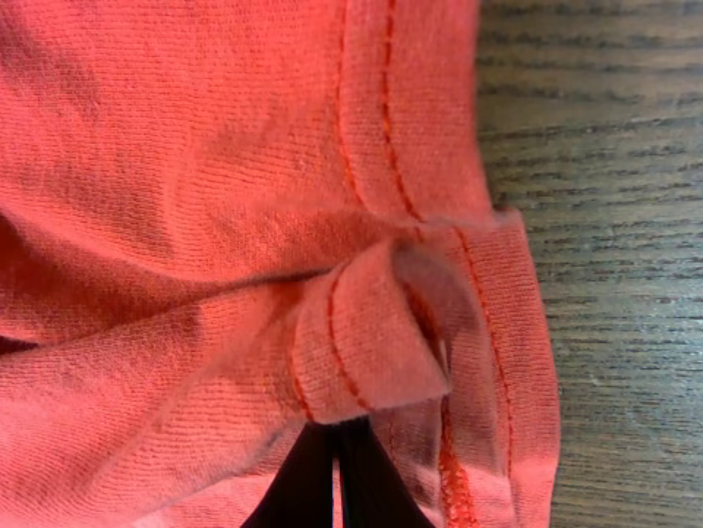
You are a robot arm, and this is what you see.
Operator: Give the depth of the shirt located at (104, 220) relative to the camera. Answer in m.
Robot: Approximately 0.082 metres.
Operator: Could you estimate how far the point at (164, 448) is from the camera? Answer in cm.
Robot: Approximately 9.2 centimetres.
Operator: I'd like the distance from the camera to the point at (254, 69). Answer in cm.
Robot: Approximately 6.8 centimetres.
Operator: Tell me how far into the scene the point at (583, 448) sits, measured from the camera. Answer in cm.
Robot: Approximately 8.8 centimetres.
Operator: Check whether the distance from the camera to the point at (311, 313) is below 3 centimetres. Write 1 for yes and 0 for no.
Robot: 0
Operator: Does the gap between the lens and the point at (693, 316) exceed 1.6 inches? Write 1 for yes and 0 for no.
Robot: 1
